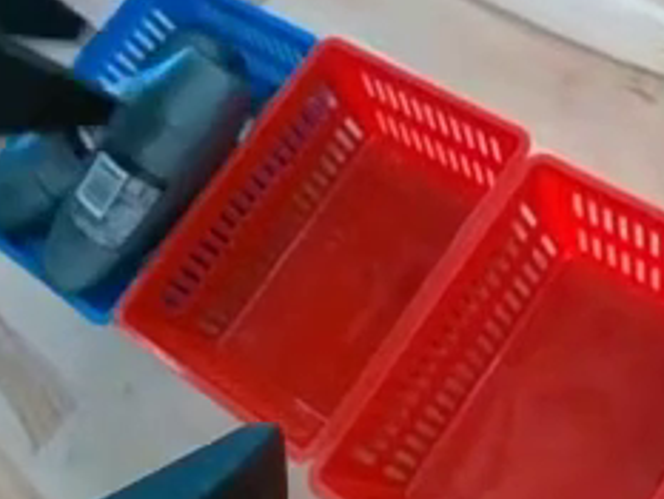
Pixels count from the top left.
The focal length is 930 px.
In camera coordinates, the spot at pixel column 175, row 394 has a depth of 44.0 centimeters.
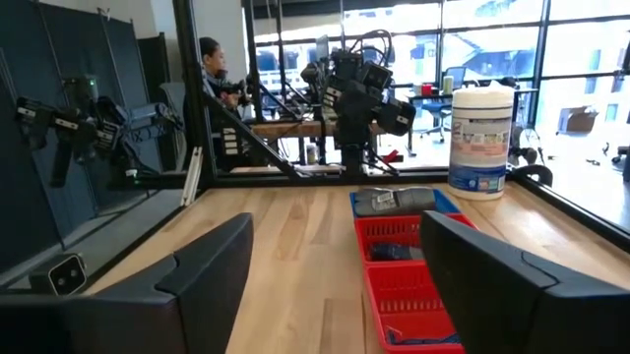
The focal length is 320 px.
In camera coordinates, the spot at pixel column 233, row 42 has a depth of 264.6 centimeters.
